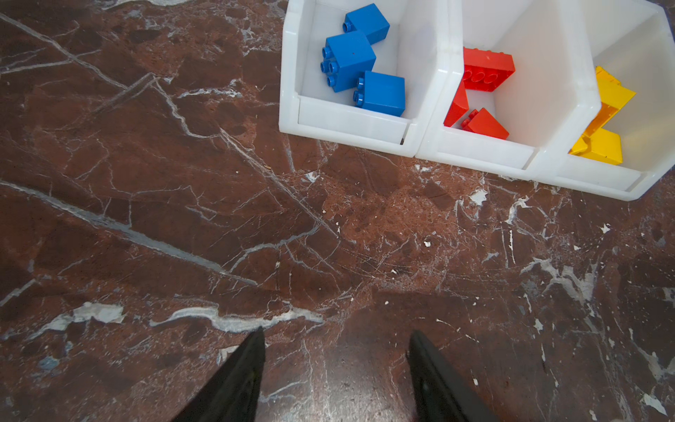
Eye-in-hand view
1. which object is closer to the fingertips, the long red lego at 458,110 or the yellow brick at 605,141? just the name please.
long red lego
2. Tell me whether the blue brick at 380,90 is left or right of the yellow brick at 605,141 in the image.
left
